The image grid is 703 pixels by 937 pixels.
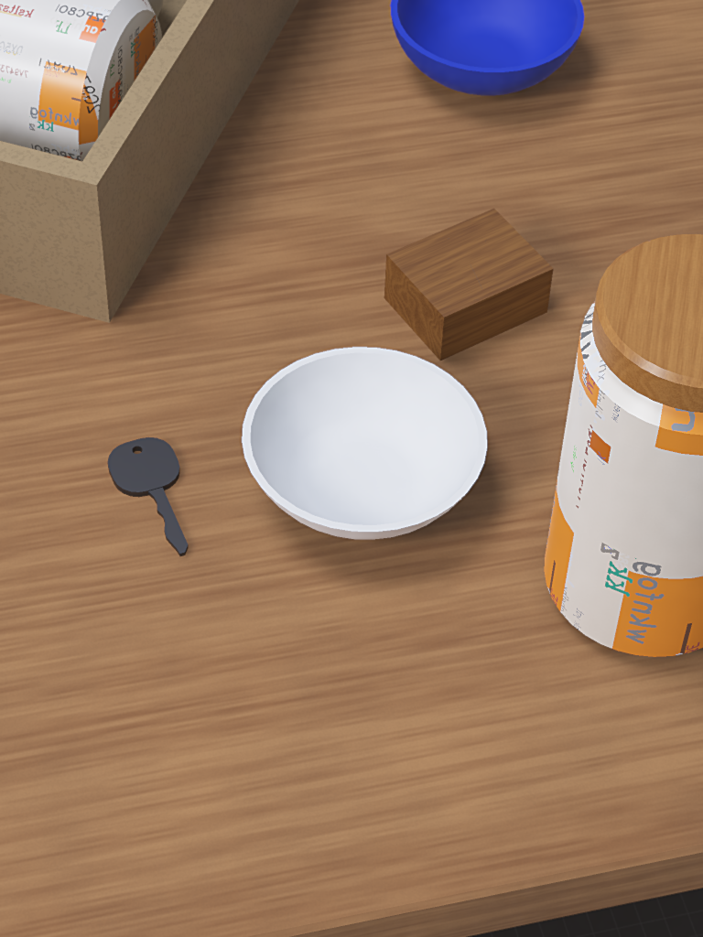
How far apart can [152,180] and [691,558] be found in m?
0.29

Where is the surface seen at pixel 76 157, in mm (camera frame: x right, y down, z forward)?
(-114, -128, 842)

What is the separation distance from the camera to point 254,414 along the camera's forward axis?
76.7cm

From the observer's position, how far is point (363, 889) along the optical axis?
0.67 meters

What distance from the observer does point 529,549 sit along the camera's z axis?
76.5cm

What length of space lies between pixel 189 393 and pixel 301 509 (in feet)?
0.26

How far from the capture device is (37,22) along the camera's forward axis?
0.83m

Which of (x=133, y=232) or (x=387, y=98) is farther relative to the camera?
(x=387, y=98)

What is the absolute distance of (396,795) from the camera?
2.278ft

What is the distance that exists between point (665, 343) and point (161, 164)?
289 millimetres

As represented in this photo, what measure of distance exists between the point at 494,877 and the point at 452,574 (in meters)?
0.13

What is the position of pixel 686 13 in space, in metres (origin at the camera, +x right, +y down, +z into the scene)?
(0.161, -0.218, 0.978)

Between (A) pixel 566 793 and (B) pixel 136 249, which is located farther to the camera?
(B) pixel 136 249

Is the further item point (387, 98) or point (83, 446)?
point (387, 98)

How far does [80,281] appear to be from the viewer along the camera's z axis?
0.82 metres

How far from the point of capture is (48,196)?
31.17 inches

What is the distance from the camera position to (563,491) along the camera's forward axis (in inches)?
27.71
